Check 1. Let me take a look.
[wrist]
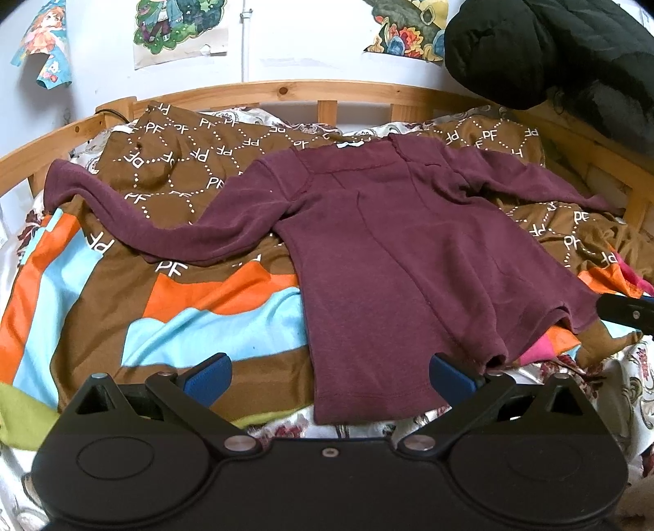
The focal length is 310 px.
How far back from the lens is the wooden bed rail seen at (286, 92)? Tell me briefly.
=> 62.6 cm from the camera.
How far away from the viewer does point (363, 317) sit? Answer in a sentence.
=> It's 26.1 cm away.
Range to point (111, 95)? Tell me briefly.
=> Maybe 55.2 cm.
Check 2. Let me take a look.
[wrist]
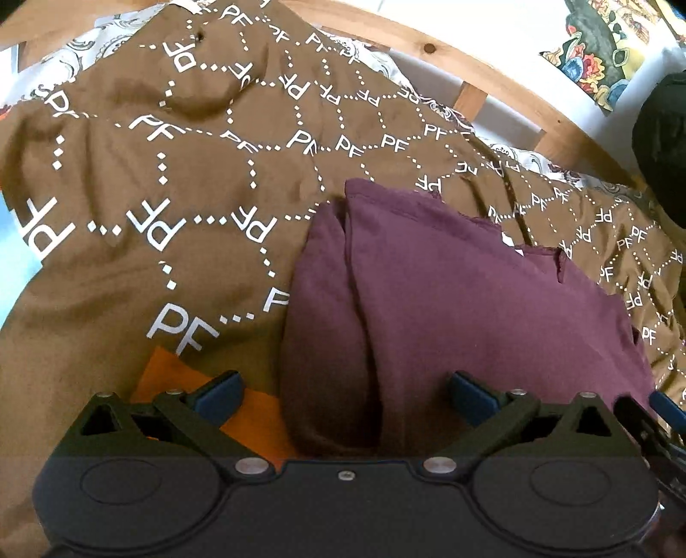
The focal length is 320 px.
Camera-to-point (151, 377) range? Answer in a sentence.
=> It's about 12.3 cm away.
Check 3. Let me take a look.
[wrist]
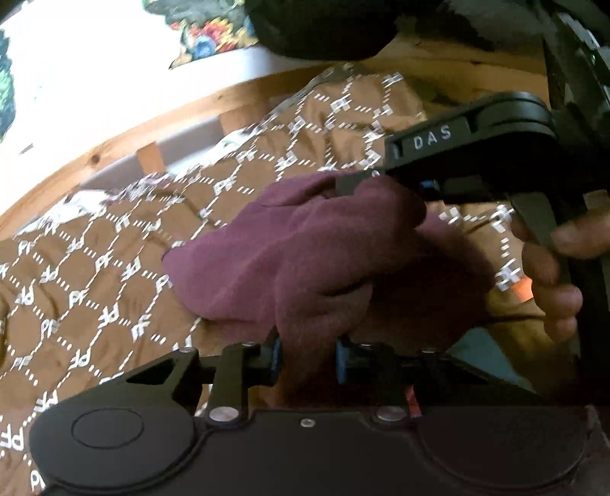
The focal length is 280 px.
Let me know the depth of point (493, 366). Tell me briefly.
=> 15.9 cm, roughly.
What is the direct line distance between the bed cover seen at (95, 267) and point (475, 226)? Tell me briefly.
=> Somewhere around 50.9 cm.
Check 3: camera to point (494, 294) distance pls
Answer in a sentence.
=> I'd estimate 20.4 cm.
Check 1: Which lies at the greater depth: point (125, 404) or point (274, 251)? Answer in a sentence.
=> I think point (274, 251).
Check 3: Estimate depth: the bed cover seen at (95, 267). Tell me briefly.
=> Approximately 34.8 cm.
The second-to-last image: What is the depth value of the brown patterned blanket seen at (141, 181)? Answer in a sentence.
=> It's roughly 14.7 cm from the lens.
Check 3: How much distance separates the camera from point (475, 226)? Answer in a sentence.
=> The camera is 25.6 cm from point (475, 226).
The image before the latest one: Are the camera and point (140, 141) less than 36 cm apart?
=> Yes.
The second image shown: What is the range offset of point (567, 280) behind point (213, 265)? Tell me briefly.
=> Looks like 16.3 cm.
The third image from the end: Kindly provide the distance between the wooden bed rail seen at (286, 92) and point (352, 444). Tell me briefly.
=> Around 75.6 cm, point to point.
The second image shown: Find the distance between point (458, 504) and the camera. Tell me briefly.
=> About 4.6 cm from the camera.
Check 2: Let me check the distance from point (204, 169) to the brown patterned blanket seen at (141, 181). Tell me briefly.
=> Close to 4.8 cm.
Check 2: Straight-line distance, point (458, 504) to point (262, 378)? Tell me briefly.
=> Somewhere around 12.8 cm.
